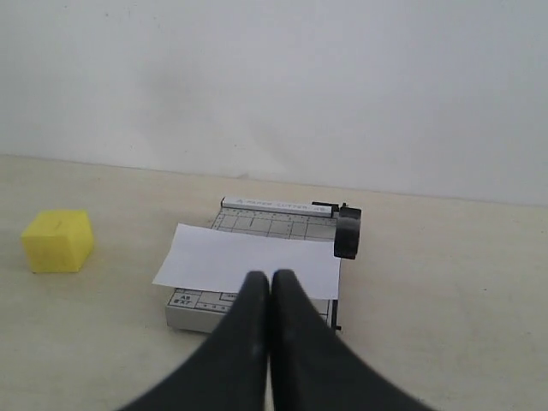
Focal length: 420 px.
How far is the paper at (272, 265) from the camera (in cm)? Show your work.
Physical span ≈ 20.9 cm
Endpoints: (168, 254), (338, 272)
Span in the image = √((338 - 168)² + (272 - 254)²) = 171 px
Distance from the camera = focal length × physical span / span in the image = 420 × 20.9 / 171 = 51.3 cm
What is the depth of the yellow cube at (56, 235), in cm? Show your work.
Physical span ≈ 8.2 cm
Endpoints: (56, 210), (58, 271)
Span in the image = √((58 - 56)² + (271 - 210)²) = 61 px
Distance from the camera = focal length × physical span / span in the image = 420 × 8.2 / 61 = 56.5 cm
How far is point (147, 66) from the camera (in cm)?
70.8
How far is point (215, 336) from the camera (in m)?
0.082
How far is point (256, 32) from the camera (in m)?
0.641
